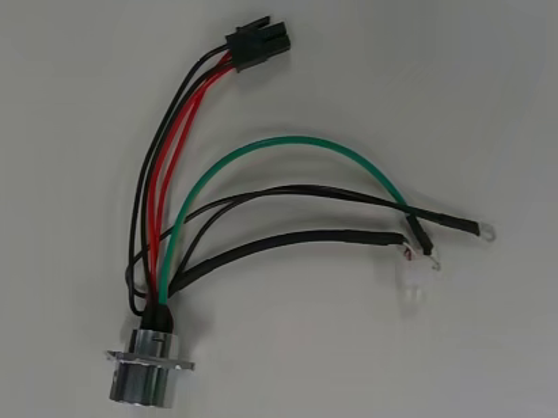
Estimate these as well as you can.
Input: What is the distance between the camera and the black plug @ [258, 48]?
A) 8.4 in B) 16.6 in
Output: A)
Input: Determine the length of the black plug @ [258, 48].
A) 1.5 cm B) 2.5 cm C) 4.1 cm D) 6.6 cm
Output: B)
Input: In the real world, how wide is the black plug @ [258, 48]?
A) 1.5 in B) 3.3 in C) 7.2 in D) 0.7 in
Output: D)
